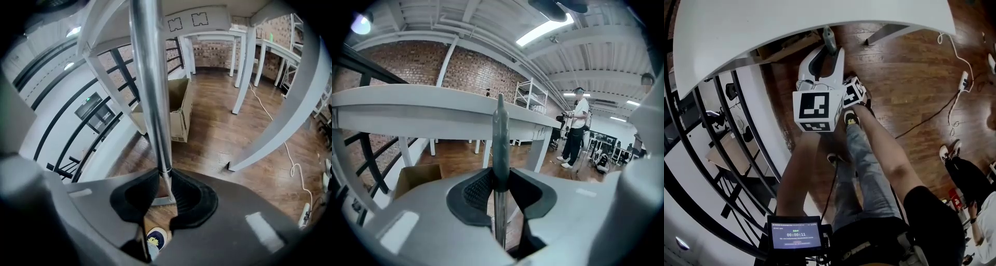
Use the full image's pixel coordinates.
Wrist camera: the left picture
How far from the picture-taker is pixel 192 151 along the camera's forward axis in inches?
16.98

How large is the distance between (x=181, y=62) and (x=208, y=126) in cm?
138.1

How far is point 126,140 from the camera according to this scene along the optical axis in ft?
2.076

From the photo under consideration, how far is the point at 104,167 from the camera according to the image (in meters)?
0.509

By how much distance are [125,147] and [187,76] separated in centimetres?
109.3

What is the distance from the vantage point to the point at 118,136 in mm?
578

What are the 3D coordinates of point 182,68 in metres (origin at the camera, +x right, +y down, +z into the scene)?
(0.303, -1.139, 1.180)

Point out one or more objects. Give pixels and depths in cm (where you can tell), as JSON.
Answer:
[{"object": "cardboard box", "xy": [180, 112], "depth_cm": 27.8}, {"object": "handle", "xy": [150, 93]}]

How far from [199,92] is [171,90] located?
36.8 cm

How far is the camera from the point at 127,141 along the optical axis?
0.640 meters

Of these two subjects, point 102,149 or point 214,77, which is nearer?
point 102,149

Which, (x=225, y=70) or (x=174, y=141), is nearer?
(x=174, y=141)

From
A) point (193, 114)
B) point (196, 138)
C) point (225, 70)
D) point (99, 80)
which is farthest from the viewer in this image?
point (225, 70)

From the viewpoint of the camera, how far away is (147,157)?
19.50 inches

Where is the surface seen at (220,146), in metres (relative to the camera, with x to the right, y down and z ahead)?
(0.313, 0.085, 0.392)

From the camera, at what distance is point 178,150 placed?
0.457 metres

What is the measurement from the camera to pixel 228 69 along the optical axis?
3.057ft

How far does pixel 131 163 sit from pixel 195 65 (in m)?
1.807
